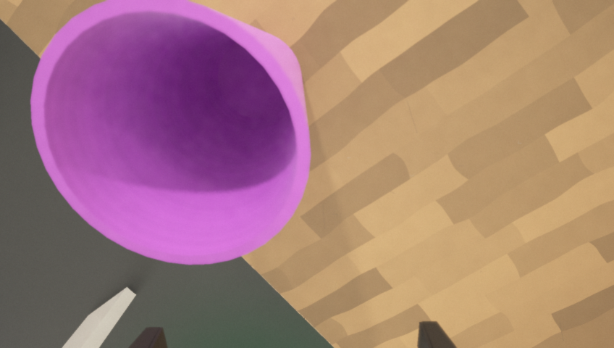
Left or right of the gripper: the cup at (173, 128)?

My answer: left.

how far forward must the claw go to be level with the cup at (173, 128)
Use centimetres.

That'd be 5.1 centimetres.

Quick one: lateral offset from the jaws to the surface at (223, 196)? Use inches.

Around 1.0 inches left.

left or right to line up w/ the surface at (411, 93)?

Right, judging by the image.

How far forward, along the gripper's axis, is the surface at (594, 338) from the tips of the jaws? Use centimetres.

It's 10.6 centimetres.

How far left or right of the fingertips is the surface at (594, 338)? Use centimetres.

Probably 20.2 centimetres right.

